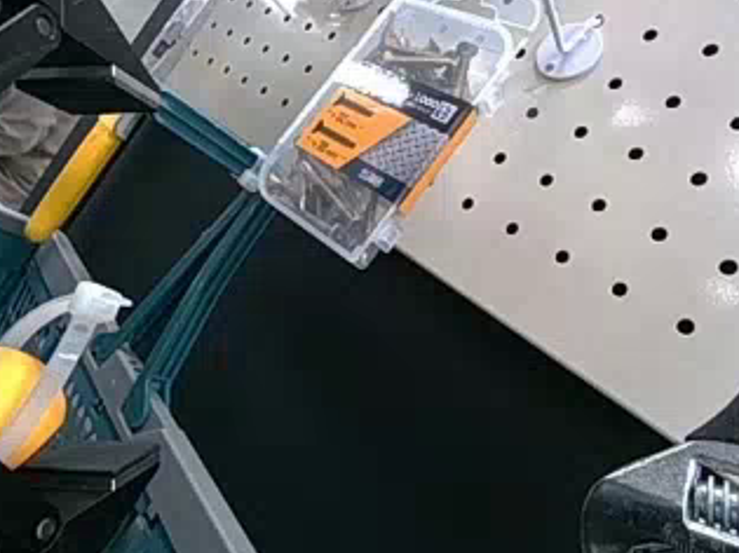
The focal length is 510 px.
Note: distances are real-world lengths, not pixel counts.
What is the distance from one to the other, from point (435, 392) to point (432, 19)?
0.174 metres

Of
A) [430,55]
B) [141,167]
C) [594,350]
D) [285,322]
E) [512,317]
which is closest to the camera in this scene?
[430,55]

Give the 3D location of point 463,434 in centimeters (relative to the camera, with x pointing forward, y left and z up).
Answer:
(24.9, -4.6, -7.8)

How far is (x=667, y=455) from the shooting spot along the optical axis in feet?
0.389

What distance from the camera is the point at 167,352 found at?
219 millimetres

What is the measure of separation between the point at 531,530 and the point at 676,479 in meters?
0.127

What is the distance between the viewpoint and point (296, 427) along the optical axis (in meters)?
0.302

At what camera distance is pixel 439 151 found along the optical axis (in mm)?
171

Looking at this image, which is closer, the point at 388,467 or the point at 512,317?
the point at 512,317

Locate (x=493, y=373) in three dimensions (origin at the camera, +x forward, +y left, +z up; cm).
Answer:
(24.8, -6.1, -4.8)

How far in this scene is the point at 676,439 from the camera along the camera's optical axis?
18.7 centimetres

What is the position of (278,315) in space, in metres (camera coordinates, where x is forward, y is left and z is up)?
(0.336, 0.059, -0.025)

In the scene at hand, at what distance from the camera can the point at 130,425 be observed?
0.218 m

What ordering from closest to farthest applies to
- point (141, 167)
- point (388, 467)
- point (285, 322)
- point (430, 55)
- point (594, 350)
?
1. point (430, 55)
2. point (594, 350)
3. point (388, 467)
4. point (285, 322)
5. point (141, 167)

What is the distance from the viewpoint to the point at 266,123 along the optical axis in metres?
0.369

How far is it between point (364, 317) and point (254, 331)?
0.086 m

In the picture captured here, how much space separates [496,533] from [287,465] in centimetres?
12.6

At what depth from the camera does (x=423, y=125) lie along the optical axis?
174mm

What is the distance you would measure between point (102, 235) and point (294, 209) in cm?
36.7

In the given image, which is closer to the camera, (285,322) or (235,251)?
(235,251)

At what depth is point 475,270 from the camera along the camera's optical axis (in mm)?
250

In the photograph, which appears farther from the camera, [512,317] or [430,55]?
[512,317]
